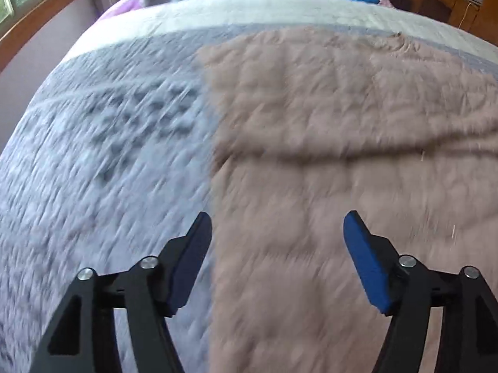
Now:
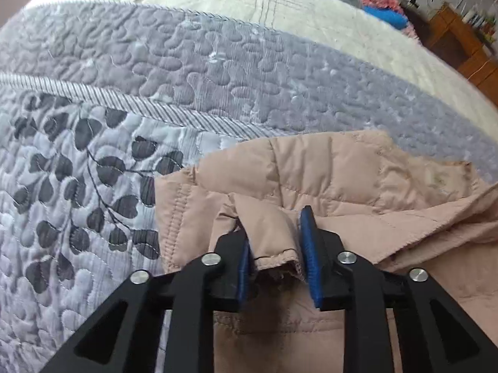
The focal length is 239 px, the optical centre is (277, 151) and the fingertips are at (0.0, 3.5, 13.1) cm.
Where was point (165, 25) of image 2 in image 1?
[173, 40]
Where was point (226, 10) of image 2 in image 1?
[208, 24]
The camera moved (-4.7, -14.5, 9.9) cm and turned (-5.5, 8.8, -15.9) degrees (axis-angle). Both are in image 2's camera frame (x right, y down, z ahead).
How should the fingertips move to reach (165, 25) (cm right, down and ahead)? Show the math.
Same point in image 1: (173, 40)
Lens distortion: too large to triangulate
Depth by eye ≈ 22.4 cm
Right of the camera ≈ -12.9 cm
Down from the camera ≈ -14.5 cm
Offset = (right, down, depth) − fingertips = (-12.9, -14.5, 22.4) − (0.0, 3.5, 13.1) = (-12.9, -18.0, 9.3) cm
Would the fingertips close on that exact spot? no
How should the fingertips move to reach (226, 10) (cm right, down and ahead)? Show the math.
Same point in image 1: (208, 24)
Lens distortion: too large to triangulate
Depth by eye ≈ 26.9 cm
Right of the camera ≈ -6.7 cm
Down from the camera ≈ -18.6 cm
Offset = (right, down, depth) − fingertips = (-6.7, -18.6, 26.9) − (0.0, 3.5, 13.1) = (-6.7, -22.1, 13.8) cm
Would the fingertips close on that exact spot? no
